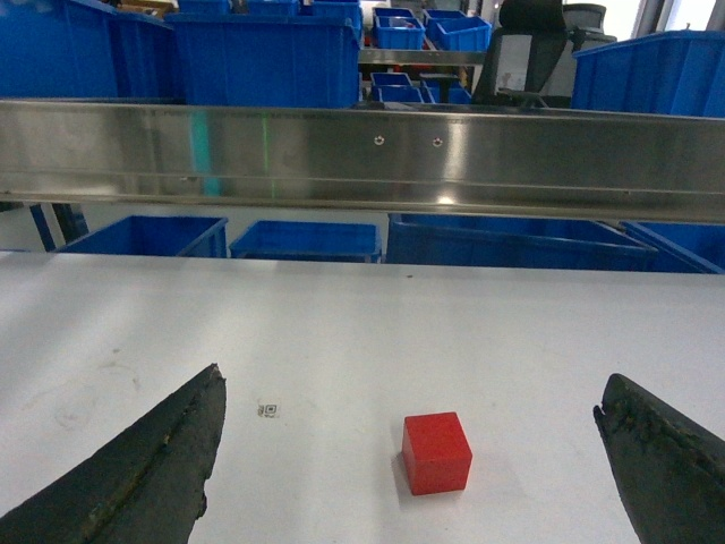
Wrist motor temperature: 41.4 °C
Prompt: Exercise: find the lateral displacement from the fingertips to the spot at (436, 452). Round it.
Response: 1 inch right

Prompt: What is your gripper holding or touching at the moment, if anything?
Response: Your gripper isn't holding or touching anything.

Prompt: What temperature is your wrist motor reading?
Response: The wrist motor temperature reads 41.4 °C.

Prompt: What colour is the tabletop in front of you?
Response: The tabletop is white.

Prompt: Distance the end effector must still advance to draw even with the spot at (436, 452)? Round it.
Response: 4 inches

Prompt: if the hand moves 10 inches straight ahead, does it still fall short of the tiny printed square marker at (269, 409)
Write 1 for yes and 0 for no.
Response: 0

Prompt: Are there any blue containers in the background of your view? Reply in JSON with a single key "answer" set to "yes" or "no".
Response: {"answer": "yes"}

